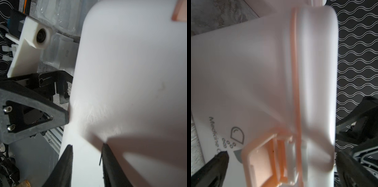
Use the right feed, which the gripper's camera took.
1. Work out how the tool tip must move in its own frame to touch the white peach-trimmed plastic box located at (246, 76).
Approximately 2.9 centimeters left, 5.9 centimeters up and 2.3 centimeters forward.
